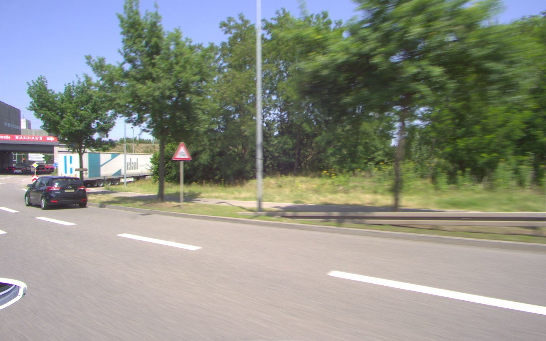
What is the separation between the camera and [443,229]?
7097 mm

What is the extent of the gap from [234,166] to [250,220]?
13694mm

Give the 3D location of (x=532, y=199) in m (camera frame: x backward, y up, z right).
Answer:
(-10.29, -0.84, 9.54)

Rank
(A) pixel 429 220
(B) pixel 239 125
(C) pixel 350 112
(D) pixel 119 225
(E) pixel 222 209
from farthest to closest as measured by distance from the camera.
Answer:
1. (B) pixel 239 125
2. (E) pixel 222 209
3. (C) pixel 350 112
4. (D) pixel 119 225
5. (A) pixel 429 220

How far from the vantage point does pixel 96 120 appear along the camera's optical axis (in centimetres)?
1971

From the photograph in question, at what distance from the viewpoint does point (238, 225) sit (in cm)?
899

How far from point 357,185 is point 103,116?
60.9 feet

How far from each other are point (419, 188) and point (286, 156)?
11.8 m

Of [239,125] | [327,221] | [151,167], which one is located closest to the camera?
[327,221]

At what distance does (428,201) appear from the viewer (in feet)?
37.7

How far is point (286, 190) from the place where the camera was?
18.3 meters

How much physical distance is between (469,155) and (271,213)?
1431 centimetres

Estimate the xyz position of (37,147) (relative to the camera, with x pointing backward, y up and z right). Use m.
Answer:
(-59.43, 5.70, -50.29)

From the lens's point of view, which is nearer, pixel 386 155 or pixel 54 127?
pixel 54 127

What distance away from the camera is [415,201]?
12.3 metres

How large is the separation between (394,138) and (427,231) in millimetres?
13559

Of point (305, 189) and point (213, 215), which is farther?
point (305, 189)

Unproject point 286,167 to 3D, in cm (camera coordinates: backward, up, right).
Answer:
(-3261, 95, 151)

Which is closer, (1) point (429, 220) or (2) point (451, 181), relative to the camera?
(1) point (429, 220)

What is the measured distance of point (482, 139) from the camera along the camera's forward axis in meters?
14.3

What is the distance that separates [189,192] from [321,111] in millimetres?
12802

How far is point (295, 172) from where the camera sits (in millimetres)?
25431

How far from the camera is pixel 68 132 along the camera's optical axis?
1787 cm
